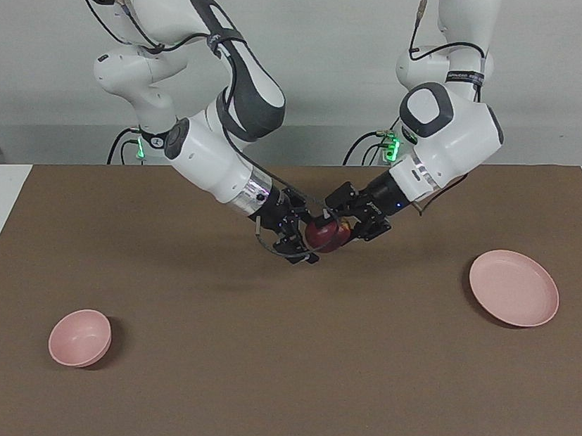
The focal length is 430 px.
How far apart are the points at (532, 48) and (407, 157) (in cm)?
134.5
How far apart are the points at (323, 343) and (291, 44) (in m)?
1.190
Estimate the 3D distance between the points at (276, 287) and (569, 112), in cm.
170.5
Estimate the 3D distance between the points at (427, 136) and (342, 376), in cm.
49.2
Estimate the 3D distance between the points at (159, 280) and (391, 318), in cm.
54.1
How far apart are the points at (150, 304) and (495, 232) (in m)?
0.865
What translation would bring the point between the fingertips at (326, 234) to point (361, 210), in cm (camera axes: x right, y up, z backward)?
5.6, 4.2, 6.3
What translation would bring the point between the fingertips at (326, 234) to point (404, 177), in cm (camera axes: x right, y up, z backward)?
10.6, 8.7, 16.0
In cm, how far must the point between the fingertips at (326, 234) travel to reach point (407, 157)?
21.6
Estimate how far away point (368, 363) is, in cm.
89.8
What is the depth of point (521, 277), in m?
1.017
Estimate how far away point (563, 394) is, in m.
0.867
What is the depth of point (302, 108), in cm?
185.5
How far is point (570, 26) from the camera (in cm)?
158.9
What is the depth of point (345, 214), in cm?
78.9
